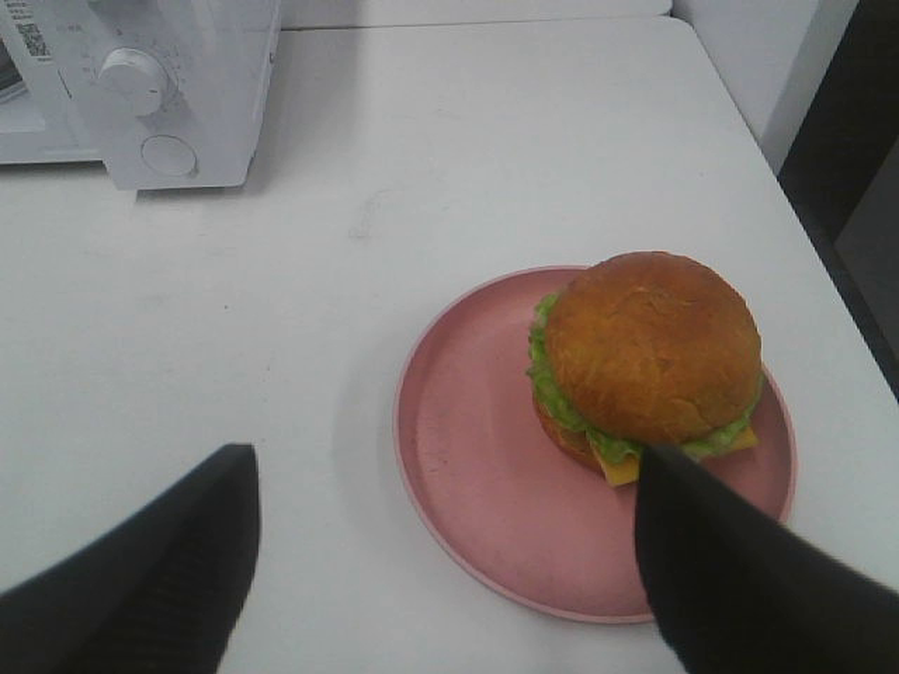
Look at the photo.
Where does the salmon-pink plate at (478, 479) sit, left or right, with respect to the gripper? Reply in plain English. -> right
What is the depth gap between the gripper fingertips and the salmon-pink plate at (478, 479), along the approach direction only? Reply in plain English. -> That'd be 21.3 centimeters.
